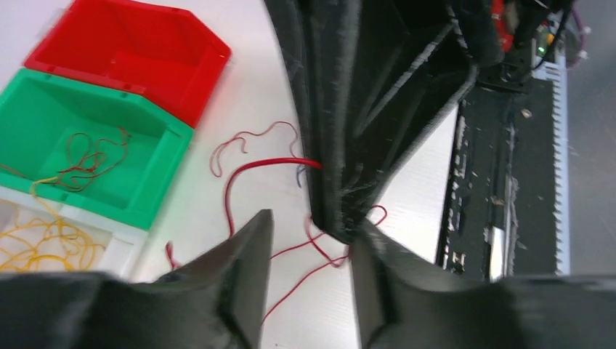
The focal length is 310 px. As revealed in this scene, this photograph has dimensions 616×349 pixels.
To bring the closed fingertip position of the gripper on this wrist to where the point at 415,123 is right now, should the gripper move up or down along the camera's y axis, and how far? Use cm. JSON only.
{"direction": "up", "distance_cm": 3.8}

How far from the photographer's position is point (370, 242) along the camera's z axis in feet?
0.325

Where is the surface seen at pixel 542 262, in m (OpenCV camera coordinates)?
(0.240, 0.091, 0.325)

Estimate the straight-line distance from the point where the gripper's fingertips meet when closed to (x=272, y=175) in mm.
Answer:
221

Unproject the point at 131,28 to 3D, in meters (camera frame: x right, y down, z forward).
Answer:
(-0.229, -0.185, 0.392)

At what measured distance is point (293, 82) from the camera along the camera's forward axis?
102 mm

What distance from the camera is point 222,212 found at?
1.144 ft

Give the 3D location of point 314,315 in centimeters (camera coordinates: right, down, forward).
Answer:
(0.1, 13.9, 30.9)

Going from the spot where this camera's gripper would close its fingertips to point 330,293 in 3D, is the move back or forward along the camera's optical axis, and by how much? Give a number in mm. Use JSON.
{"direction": "forward", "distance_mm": 168}

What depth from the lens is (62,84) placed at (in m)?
0.319

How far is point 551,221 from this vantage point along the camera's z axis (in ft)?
1.119

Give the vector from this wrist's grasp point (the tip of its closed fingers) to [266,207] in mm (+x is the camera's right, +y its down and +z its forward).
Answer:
(-50, 17, 202)

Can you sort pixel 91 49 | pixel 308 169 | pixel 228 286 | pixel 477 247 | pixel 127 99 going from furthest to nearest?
pixel 91 49 > pixel 477 247 > pixel 127 99 > pixel 308 169 > pixel 228 286

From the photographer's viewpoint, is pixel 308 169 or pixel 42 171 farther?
pixel 42 171

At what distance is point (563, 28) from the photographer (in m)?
0.411

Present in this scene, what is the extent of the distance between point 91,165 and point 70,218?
12.0 centimetres

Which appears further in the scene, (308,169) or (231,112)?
(231,112)

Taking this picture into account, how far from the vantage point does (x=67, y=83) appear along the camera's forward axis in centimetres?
31.9

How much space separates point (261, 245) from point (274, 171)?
0.857ft

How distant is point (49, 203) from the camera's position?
0.895 ft

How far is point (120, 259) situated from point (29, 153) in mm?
176

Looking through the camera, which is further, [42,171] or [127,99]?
[42,171]

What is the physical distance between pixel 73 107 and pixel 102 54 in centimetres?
9.3

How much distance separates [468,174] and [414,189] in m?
0.067

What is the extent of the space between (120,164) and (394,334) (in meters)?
0.393

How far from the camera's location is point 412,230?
34.1 centimetres

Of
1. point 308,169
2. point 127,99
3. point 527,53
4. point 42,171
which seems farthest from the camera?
point 527,53
